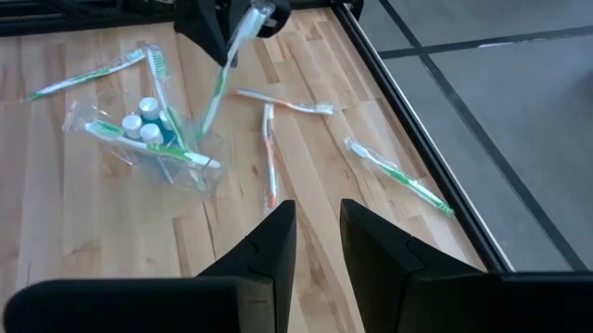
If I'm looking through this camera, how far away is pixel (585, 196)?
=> 62.5 inches
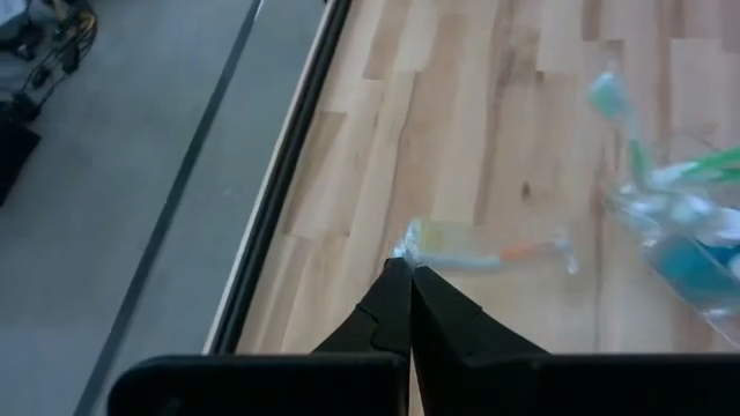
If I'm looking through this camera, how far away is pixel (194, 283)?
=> 58.0 inches
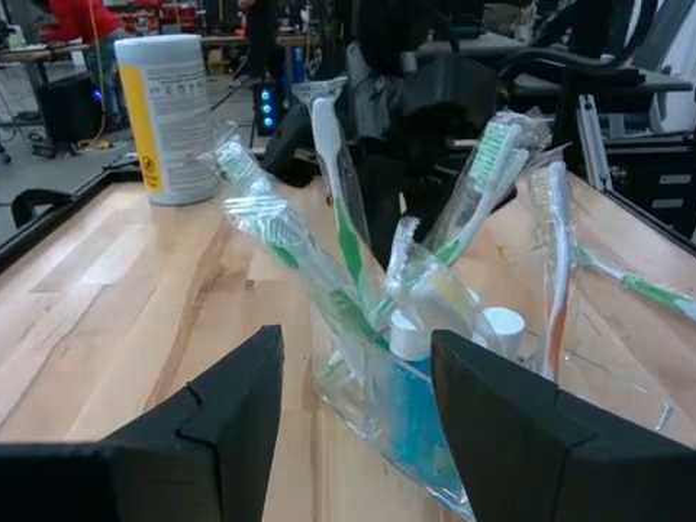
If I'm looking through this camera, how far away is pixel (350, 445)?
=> 9.6 inches
